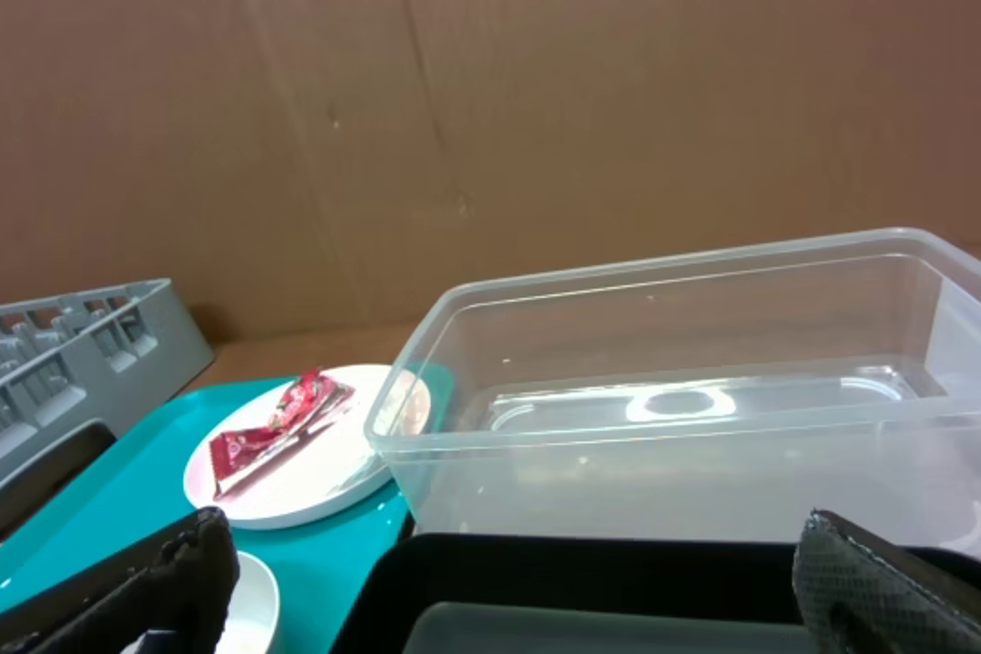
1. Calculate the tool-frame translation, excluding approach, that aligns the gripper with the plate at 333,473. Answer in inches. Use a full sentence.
The in-plane displacement from the gripper axis to the plate at 333,473 amounts to 5.2 in left and 8.1 in down.
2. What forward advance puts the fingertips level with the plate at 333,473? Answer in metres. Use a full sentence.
Along where the gripper points, the separation between its tips and the plate at 333,473 is 0.272 m.
